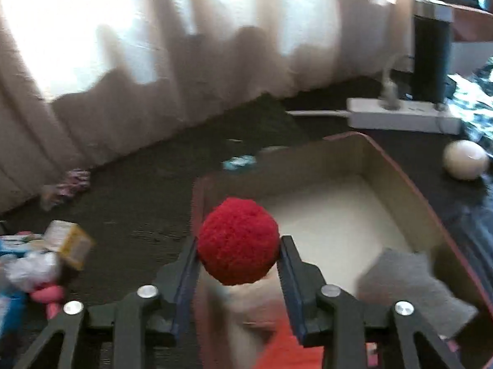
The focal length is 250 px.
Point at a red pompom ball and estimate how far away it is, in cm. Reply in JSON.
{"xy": [239, 236], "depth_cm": 9.9}
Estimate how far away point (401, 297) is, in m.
0.123
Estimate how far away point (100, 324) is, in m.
0.061
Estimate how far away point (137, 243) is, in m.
0.273
